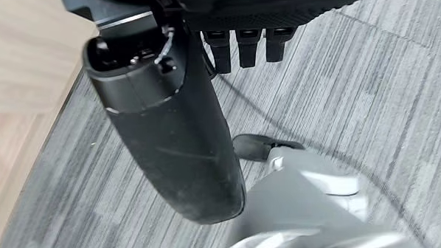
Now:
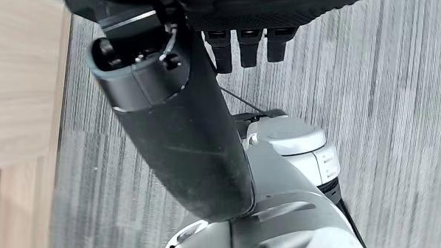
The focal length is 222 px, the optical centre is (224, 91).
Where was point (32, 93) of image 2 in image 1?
[61, 47]
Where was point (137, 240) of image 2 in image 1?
[111, 233]
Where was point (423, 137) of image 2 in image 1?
[432, 213]
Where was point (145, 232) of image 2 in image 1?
[122, 227]
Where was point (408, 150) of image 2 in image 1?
[415, 221]
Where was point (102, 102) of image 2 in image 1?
hidden
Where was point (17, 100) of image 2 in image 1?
[45, 48]
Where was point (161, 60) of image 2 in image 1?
moved
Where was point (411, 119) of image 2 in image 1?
[425, 192]
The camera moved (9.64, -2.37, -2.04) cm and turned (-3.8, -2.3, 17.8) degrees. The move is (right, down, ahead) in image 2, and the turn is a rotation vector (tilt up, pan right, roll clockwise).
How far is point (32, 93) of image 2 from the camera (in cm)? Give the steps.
Match in image 1: (61, 47)
Lens distortion: small
Without the rotation = (61, 47) rotated by (3.8, 2.3, -17.8) degrees = (65, 83)
Shift in x = 65 - 32 = 33 px
Pixels from centre = 65 - 224 = -159 px
Depth = (focal length · move right - pixels from centre · move ahead) / shift = (222 · 9.64 - (-159) · (-2.04)) / 33 = (2140.08 - 324.36) / 33 = 1815.72 / 33 = 55.0 cm
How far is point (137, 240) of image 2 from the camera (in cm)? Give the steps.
Match in image 1: (111, 233)
Lens distortion: small
Without the rotation = (111, 233) rotated by (3.8, 2.3, -17.8) degrees = (170, 236)
Shift in x = 170 - 137 = 33 px
Pixels from centre = 170 - 224 = -54 px
Depth = (focal length · move right - pixels from centre · move ahead) / shift = (222 · 9.64 - (-54) · (-2.04)) / 33 = (2140.08 - 110.16) / 33 = 2029.92 / 33 = 61.5 cm
